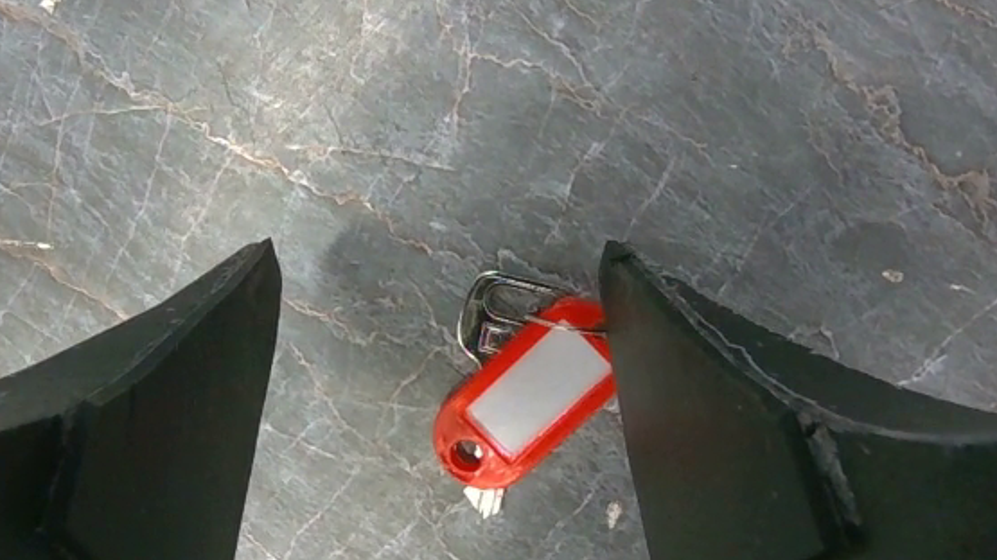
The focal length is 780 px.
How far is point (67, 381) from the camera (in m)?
0.083
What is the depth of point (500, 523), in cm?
16.7
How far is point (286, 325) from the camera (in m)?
0.172
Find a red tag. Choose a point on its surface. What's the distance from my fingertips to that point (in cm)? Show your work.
Where the fingertips would meet: at (438, 259), depth ≈ 15.0 cm
Red tag: at (543, 385), depth ≈ 15.9 cm
Ahead = object depth - fingertip depth = 15.9 - 15.0 = 0.9 cm
Right of the fingertips ≈ 2.1 cm
Down from the fingertips ≈ 2.7 cm
Distance = √(ahead² + right² + down²) = √(0.9² + 2.1² + 2.7²) = 3.5 cm
